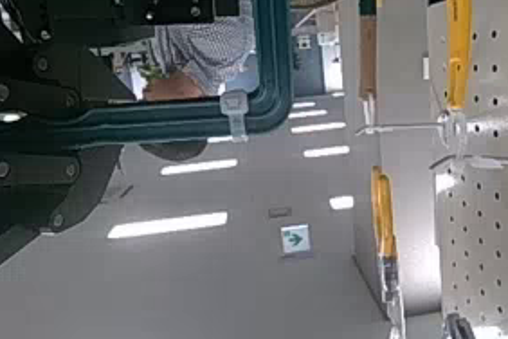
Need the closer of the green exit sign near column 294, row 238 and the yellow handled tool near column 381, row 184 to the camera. the yellow handled tool
